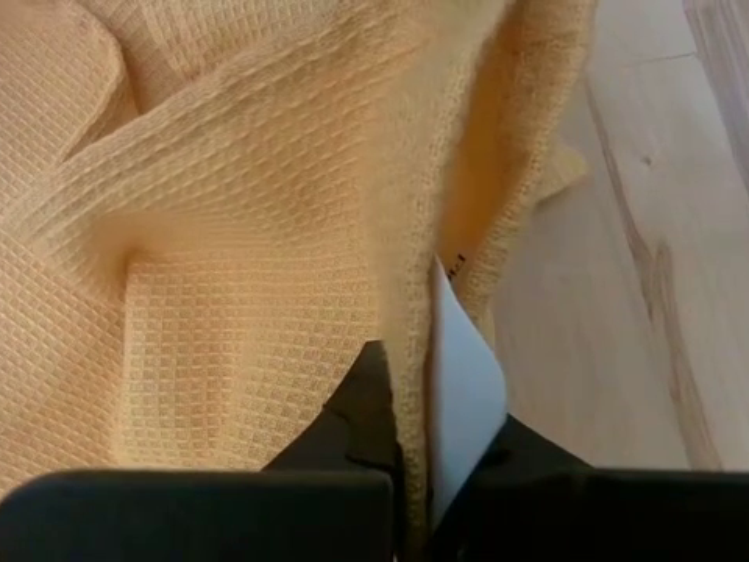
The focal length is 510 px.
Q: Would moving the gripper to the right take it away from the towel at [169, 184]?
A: Yes
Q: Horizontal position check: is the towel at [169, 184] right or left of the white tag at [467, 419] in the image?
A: Left
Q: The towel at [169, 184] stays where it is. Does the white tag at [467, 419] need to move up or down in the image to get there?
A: Up
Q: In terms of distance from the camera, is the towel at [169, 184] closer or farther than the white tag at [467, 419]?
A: Farther
